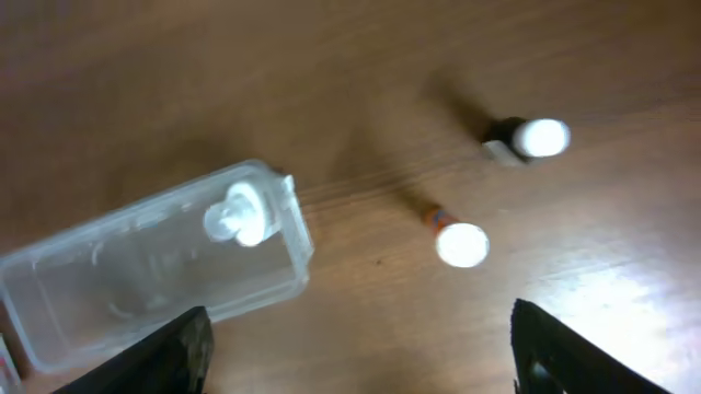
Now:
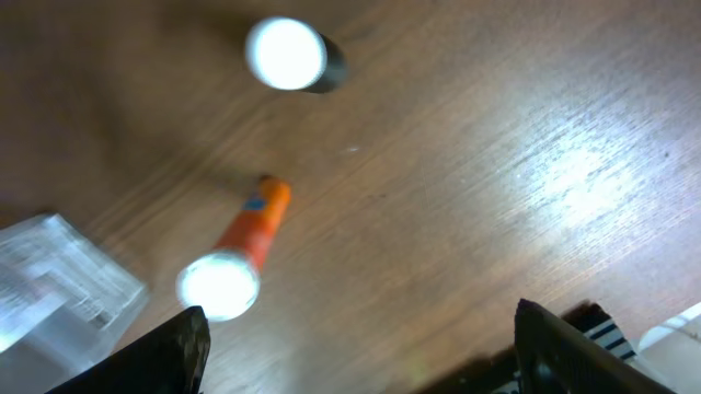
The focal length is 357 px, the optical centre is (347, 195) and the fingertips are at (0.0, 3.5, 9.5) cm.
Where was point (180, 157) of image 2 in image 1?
[389, 171]
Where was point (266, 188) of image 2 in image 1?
[435, 214]
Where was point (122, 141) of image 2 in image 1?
[359, 149]
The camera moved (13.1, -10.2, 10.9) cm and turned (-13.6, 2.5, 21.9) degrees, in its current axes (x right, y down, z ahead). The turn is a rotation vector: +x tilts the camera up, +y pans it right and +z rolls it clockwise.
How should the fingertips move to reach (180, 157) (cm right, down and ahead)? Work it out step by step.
Same point in image 1: (389, 171)
Lens distortion: small
With the camera's turn undone = (389, 171) rotated by (13.6, -2.5, -21.9) degrees = (346, 73)
Disparity in x = 346 - 180 = 166 px
Pixels from centre = 346 - 347 = -1 px
Depth = (focal length * move right - pixels from centre * move ahead) / disparity = (357 * 13.1 - (-1) * 10.9) / 166 = (4676.7 - (-10.9)) / 166 = 4687.6 / 166 = 28.2 cm
Right of the camera ≈ -13.4 cm
Down from the camera ≈ -3.1 cm
Offset = (right, down, depth) - fingertips = (-13.4, -3.1, 28.2) - (0.0, 3.5, 9.5) = (-13.4, -6.6, 18.7) cm
Between the fingers? no
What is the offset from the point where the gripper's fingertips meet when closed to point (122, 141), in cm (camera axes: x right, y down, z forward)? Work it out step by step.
Same point in image 1: (359, 149)
Lens distortion: small
With the camera's turn undone = (359, 149) rotated by (13.6, -2.5, -21.9) degrees = (308, 62)
Disparity in x = 308 - 122 = 186 px
Pixels from centre = 308 - 347 = -39 px
Depth = (focal length * move right - pixels from centre * move ahead) / disparity = (357 * 13.1 - (-39) * 10.9) / 186 = (4676.7 - (-425.1)) / 186 = 5101.8 / 186 = 27.4 cm
Right of the camera ≈ -17.5 cm
Down from the camera ≈ -4.2 cm
Offset = (right, down, depth) - fingertips = (-17.5, -4.2, 27.4) - (0.0, 3.5, 9.5) = (-17.5, -7.7, 17.9) cm
Between the fingers? no
